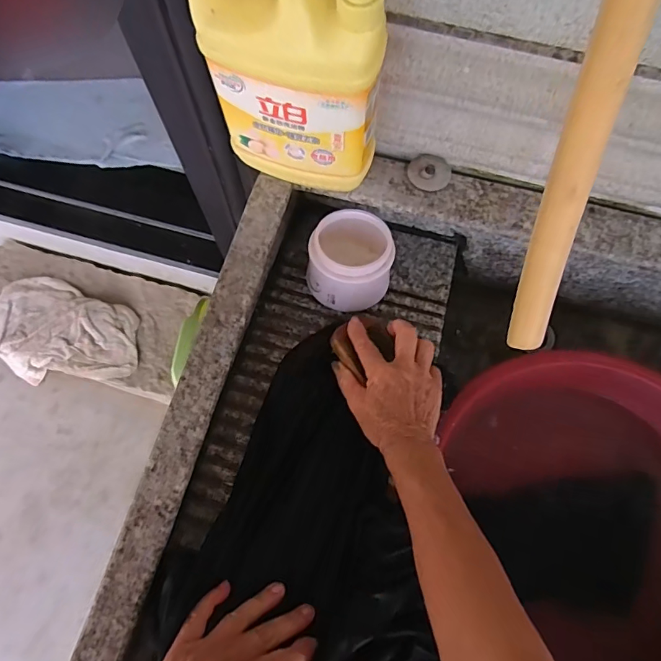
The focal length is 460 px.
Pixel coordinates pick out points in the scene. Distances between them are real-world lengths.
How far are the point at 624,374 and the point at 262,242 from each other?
0.42 meters

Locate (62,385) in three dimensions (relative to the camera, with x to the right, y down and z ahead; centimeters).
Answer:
(-69.3, 14.2, 118.8)

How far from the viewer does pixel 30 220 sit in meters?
1.15

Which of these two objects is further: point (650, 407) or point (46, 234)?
point (46, 234)

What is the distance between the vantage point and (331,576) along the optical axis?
0.40m

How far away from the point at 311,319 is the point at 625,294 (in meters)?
0.42

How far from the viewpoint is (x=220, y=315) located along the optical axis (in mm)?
450

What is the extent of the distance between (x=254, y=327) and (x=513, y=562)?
411 mm

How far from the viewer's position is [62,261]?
1166 mm

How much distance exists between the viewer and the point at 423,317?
0.55m

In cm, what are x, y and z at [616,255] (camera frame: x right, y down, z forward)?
(29.7, -7.8, 47.7)

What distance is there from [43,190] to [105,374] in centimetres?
50.7

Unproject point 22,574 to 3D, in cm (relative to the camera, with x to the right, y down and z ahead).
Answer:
(-73.3, 58.1, 109.1)

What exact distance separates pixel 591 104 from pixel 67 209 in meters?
1.21

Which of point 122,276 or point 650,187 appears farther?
point 122,276

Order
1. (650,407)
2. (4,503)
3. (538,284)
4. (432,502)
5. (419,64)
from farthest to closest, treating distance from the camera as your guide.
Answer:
(4,503) → (650,407) → (419,64) → (432,502) → (538,284)

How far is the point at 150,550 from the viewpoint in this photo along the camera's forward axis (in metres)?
0.38

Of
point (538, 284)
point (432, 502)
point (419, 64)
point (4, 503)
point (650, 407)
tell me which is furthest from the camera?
point (4, 503)

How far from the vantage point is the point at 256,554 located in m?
0.41

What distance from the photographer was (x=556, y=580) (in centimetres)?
51.3

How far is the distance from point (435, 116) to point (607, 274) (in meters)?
0.32

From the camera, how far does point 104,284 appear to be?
1168 mm

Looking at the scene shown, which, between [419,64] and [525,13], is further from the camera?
[419,64]
